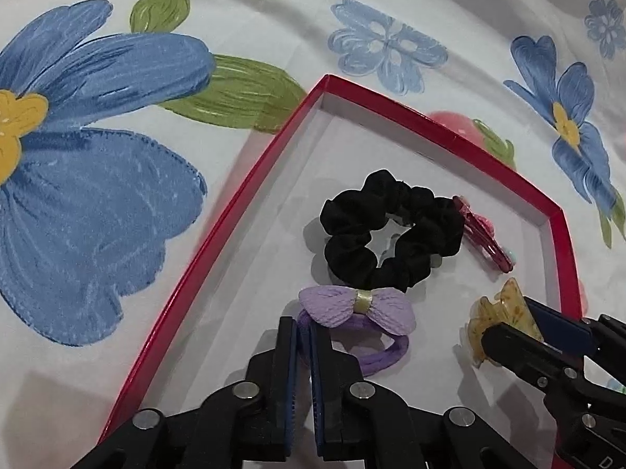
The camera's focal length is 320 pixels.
the on-screen vertical direction for getting the black scrunchie to the shallow red-rimmed box at <332, 86> is up
Since the pink clip won't move, the shallow red-rimmed box at <332, 86> must go to the right in the image to meet it.
If the robot picked up the pink clip, it would carry it to the black scrunchie by moving it to the left in the frame.
the on-screen vertical direction for getting the pink clip to the shallow red-rimmed box at <332, 86> is up
